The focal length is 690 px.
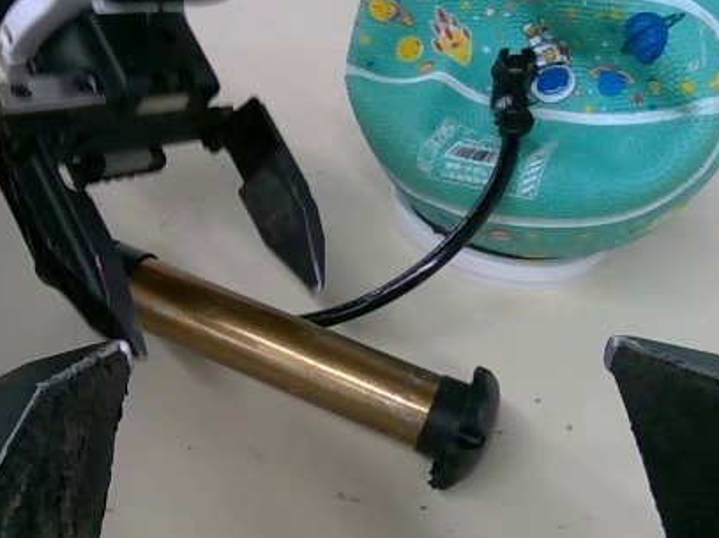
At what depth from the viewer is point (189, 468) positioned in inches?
9.72

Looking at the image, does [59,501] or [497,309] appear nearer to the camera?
[59,501]

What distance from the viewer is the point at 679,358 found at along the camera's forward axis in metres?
0.088

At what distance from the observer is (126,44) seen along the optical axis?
8.43 inches

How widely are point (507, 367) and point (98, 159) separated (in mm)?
185

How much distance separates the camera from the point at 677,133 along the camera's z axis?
10.73 inches

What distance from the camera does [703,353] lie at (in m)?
0.089

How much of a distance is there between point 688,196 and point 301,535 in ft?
0.672

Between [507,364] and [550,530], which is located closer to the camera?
[550,530]

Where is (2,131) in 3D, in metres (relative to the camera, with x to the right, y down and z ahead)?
(-0.107, -0.041, 0.201)

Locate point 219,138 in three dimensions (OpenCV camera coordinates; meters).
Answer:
(-0.055, -0.051, 0.273)

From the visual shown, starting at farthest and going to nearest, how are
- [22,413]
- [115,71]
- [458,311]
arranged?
1. [458,311]
2. [115,71]
3. [22,413]

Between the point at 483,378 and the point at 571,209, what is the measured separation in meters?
0.085

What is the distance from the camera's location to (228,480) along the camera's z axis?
245 millimetres

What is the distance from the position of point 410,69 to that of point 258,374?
6.51 inches

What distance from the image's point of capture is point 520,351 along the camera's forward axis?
0.308 m

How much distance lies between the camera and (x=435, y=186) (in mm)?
311

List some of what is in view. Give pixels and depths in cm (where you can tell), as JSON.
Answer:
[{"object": "white ring", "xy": [500, 267]}, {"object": "thin black hose", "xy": [437, 263], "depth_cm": 27.9}]
